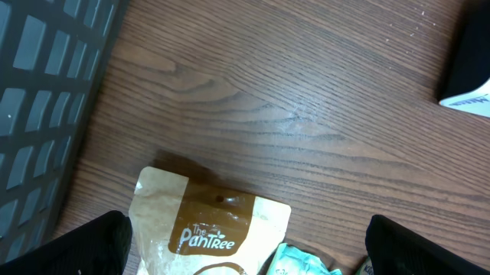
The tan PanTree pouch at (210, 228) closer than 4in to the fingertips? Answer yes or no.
No

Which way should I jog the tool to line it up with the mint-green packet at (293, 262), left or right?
Should be right.

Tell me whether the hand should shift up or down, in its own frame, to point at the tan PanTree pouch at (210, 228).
Move down.

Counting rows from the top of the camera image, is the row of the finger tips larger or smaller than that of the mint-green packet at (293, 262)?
The row number is smaller for the finger tips.

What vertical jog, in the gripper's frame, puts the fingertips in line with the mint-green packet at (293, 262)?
The gripper should go 0.155m down.

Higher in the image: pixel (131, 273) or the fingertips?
In the image, the fingertips appear higher than pixel (131, 273).

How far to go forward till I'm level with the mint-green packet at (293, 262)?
The mint-green packet at (293, 262) is 0.101m ahead.

